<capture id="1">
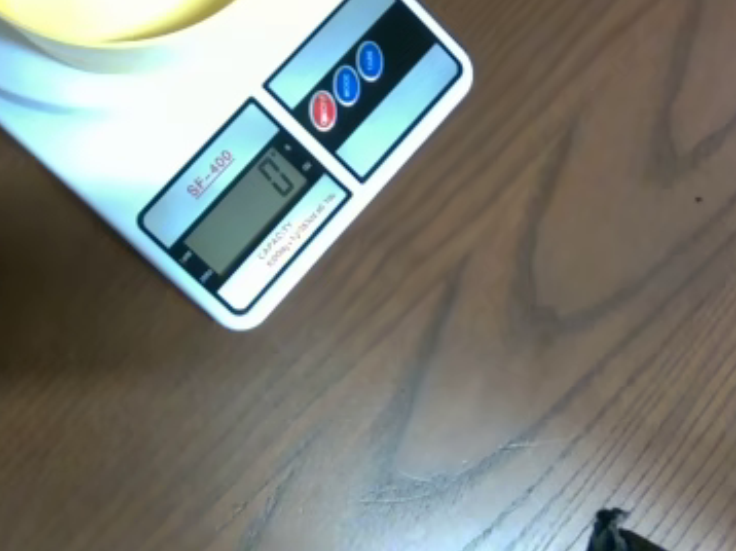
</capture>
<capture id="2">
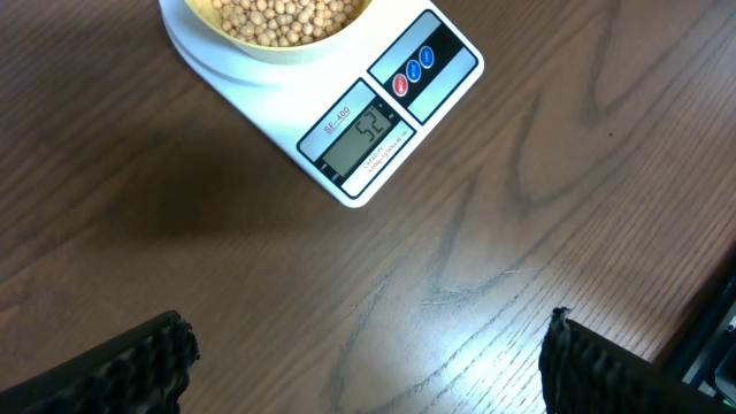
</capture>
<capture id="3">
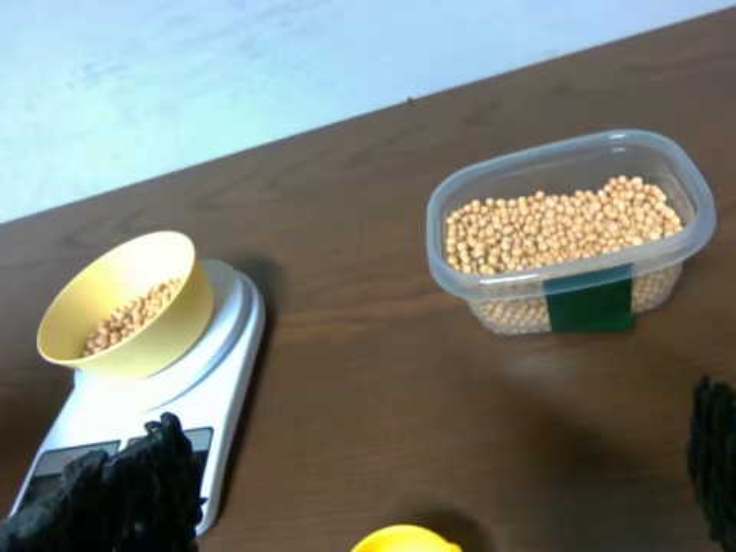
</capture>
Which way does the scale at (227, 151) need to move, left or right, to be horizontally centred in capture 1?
Right.
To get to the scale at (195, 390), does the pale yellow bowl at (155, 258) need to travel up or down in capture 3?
Down.
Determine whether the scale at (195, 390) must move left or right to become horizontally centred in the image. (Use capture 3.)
Right.
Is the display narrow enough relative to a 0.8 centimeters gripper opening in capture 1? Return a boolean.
False
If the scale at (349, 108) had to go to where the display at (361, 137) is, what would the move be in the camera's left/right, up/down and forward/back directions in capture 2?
Right 0.9 centimeters / down 2.0 centimeters / forward 0.2 centimeters.
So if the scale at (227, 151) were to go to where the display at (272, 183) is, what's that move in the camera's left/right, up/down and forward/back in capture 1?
Right 1.8 centimeters / down 1.2 centimeters / forward 0.3 centimeters.
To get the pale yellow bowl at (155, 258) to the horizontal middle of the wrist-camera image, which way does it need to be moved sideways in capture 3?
Right.
